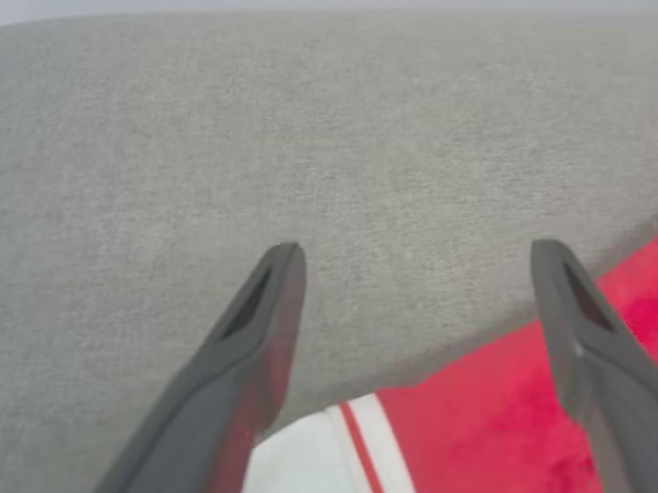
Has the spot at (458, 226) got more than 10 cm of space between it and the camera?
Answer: yes
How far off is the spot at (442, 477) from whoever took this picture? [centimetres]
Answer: 22.9 cm
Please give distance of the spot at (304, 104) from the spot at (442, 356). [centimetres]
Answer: 18.0 cm
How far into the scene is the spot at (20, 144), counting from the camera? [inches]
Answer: 14.3 in
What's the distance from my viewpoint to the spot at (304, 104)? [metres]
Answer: 0.358 m
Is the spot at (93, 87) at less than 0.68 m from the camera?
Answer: yes
